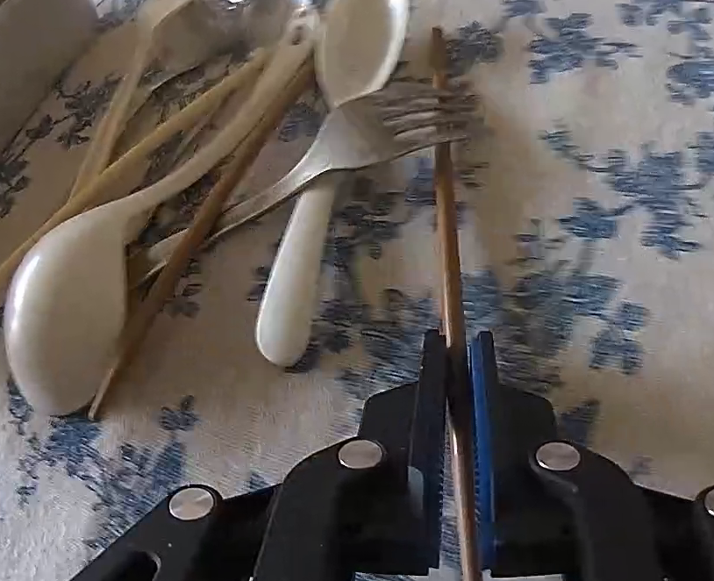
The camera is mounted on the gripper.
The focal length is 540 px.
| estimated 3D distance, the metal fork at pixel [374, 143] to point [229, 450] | 9.6 cm. |
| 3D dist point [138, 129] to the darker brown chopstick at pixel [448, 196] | 13.1 cm. |
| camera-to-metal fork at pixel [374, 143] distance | 15.6 cm. |
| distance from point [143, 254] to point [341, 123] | 7.5 cm. |
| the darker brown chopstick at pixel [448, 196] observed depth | 14.6 cm. |
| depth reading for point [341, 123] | 15.9 cm. |
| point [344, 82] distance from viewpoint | 18.5 cm. |
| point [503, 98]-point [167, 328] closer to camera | Point [167, 328]. |
